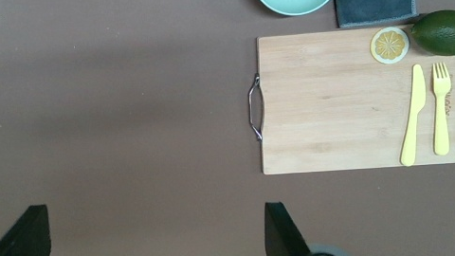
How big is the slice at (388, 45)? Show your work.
Physical size ≈ 5.9 cm
Opposite edges: (371, 45), (409, 45)
Size in pixels = 409 - 371 = 38 px
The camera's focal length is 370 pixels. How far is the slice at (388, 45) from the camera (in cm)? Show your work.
Depth = focal length · physical size / size in pixels = 370 · 5.9 / 38 = 57.4 cm
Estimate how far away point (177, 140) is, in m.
0.627
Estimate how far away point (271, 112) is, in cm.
60.4
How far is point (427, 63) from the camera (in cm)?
57.7
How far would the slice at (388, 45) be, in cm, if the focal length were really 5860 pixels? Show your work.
Depth = focal length · physical size / size in pixels = 5860 · 5.9 / 38 = 909.8 cm
